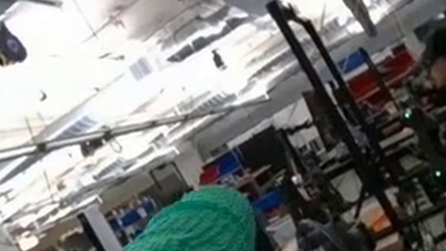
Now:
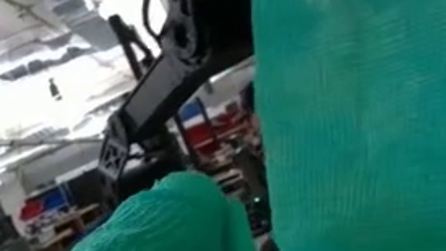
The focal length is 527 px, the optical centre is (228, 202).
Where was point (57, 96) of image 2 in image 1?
[222, 66]
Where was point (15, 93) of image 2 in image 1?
[183, 69]
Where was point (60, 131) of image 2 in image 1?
[228, 98]
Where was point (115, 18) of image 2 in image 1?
[273, 4]
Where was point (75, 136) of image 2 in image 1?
[242, 101]
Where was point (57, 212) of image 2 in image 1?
[232, 177]
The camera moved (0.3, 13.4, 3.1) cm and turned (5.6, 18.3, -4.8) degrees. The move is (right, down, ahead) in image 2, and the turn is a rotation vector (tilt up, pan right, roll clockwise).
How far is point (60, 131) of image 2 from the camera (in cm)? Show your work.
In image 1: (228, 98)
Lens distortion: small
With the camera's turn undone = (228, 98) rotated by (-5.6, -18.3, 4.8) degrees = (62, 140)
Parallax in y = 140 − 131 = 9 px, too small to triangulate
Depth by eye ≈ 519.6 cm
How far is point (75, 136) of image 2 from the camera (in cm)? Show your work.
In image 1: (242, 101)
Lens distortion: small
With the camera's turn undone = (242, 101) rotated by (-5.6, -18.3, 4.8) degrees = (77, 145)
Parallax in y = 145 − 136 = 9 px, too small to triangulate
Depth by eye ≈ 525.1 cm
